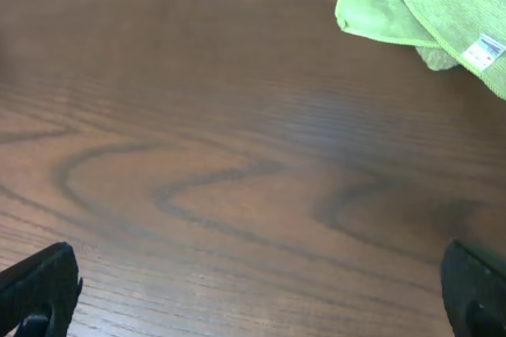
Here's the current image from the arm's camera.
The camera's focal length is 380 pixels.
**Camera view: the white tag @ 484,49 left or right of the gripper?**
Right.

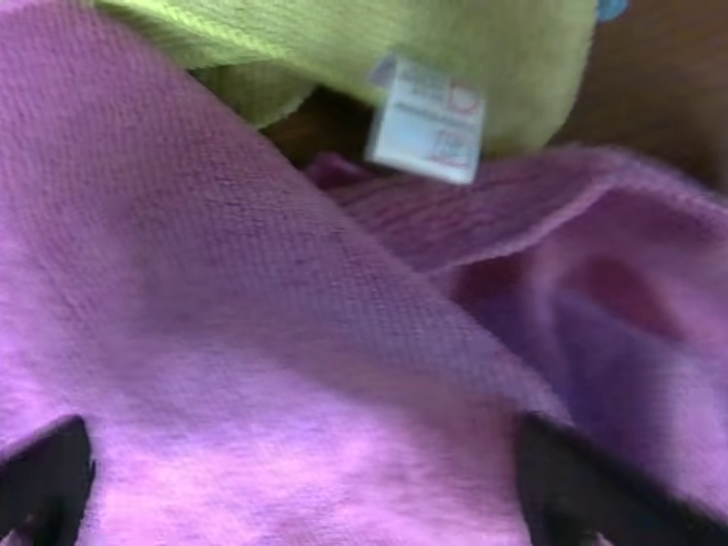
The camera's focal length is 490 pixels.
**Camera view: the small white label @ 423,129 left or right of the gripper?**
Right.

